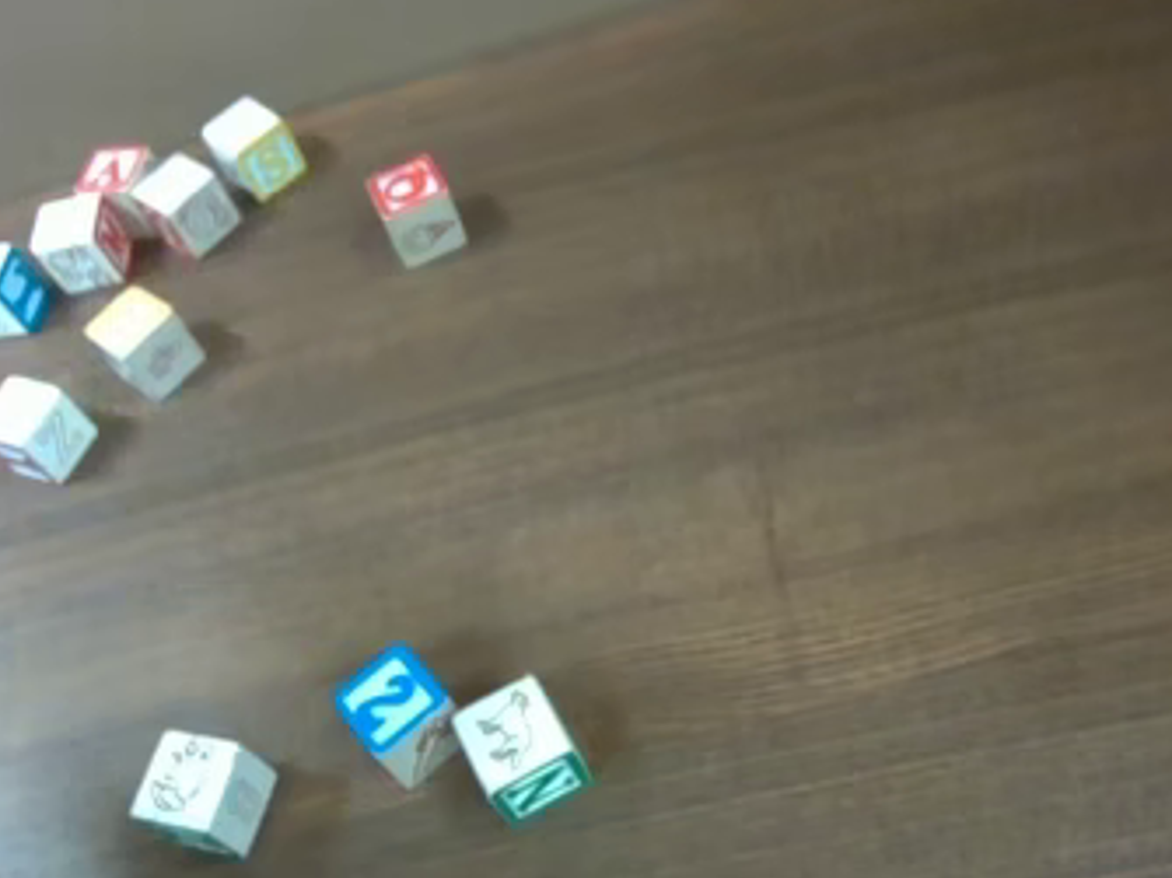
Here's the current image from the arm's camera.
(1) Looking at the picture, what's the actual width of the animal cube seen at (526, 757) (centimetres)? A rough figure will do.
Solution: around 3 centimeters
(2) How far away from the viewer does the animal cube seen at (526, 757) sit (centimetres)? A rough figure will do.
Solution: around 34 centimeters
